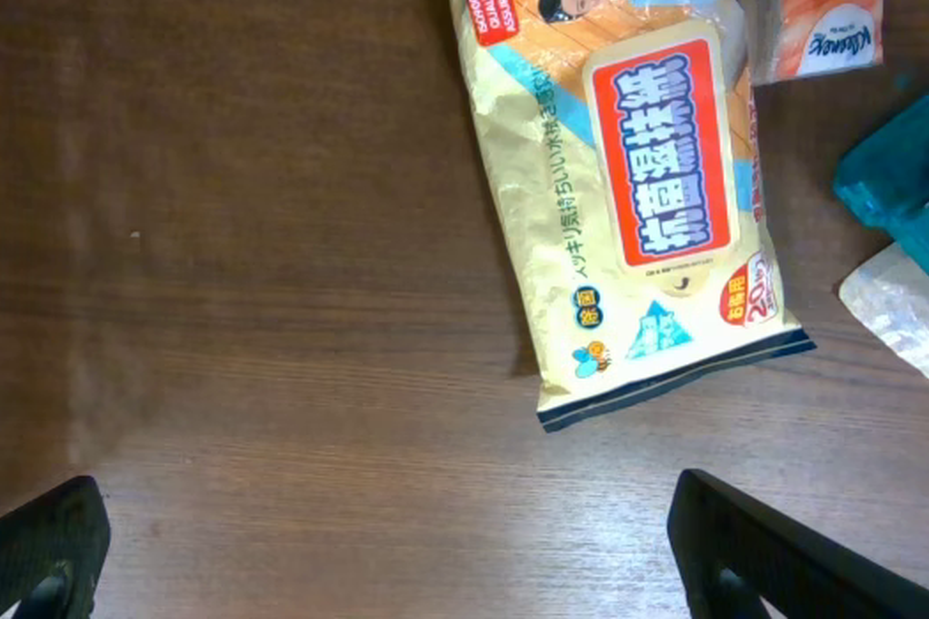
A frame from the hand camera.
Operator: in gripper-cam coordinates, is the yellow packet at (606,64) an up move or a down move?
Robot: Up
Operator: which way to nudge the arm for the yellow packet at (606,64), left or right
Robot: Right
